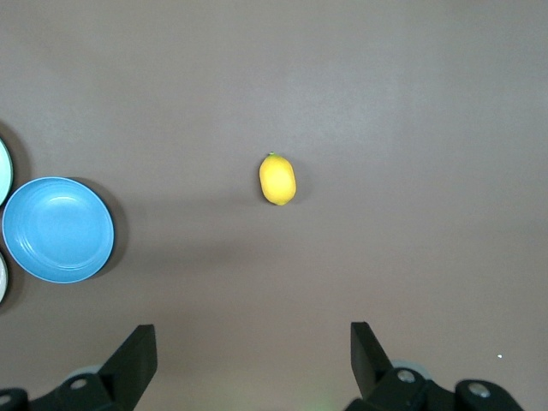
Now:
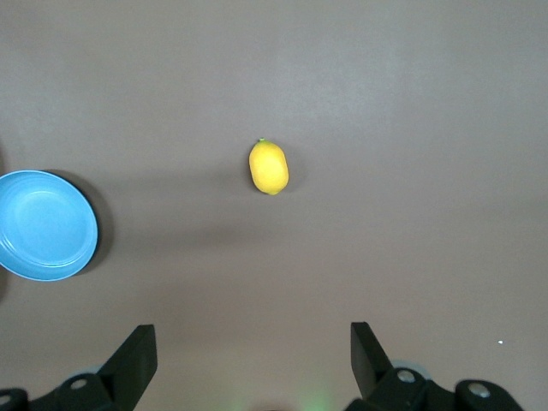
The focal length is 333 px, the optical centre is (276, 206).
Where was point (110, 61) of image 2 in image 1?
[135, 79]
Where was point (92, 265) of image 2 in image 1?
[105, 270]
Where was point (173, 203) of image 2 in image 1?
[186, 211]
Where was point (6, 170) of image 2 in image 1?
[33, 176]
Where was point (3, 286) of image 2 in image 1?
[19, 286]
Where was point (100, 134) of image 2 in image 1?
[121, 145]
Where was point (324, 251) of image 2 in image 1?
[328, 261]
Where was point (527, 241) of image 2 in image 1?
[523, 256]
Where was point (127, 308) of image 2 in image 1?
[136, 313]
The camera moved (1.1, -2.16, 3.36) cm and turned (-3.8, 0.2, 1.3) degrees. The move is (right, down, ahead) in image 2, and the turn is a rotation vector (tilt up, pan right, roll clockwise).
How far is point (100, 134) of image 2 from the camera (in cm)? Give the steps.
In image 1: (121, 145)
Lens distortion: small
Corrected for the turn = (121, 145) rotated by (3.8, -0.2, -1.3) degrees = (116, 125)
Shift in x = 116 - 100 = 16 px
Pixels from centre = 116 - 276 = -160 px
Depth = (focal length × move right - pixels from centre × move ahead) / shift = (333 × 1.1 - (-160) × 3.36) / 16 = (366.3 - (-537.6)) / 16 = 903.9 / 16 = 56.5 cm
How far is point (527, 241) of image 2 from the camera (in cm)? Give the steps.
In image 1: (523, 256)
Lens distortion: small
Corrected for the turn = (523, 256) rotated by (3.8, -0.2, -1.3) degrees = (520, 228)
Shift in y = 228 - 241 = -13 px
Pixels from centre = 228 - 206 = 22 px
Depth = (focal length × move down - pixels from centre × move ahead) / shift = (333 × (-2.16) - 22 × 3.36) / (-13) = (-719.28 - 73.92) / (-13) = -793.2 / (-13) = 61.0 cm
